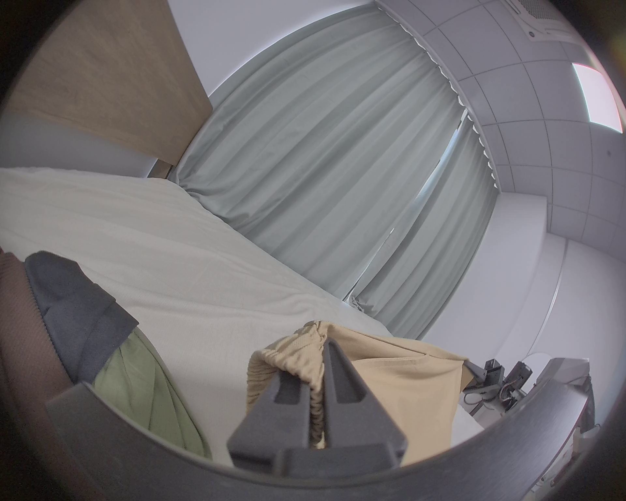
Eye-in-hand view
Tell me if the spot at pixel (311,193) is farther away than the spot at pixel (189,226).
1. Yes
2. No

1

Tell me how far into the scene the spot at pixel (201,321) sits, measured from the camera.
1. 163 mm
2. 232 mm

2

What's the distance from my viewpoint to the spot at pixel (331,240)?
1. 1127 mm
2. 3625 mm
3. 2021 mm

1

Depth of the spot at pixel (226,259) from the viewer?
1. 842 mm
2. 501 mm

2

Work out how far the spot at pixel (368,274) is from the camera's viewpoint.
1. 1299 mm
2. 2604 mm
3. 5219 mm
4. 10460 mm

1

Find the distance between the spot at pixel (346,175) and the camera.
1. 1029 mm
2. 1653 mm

1

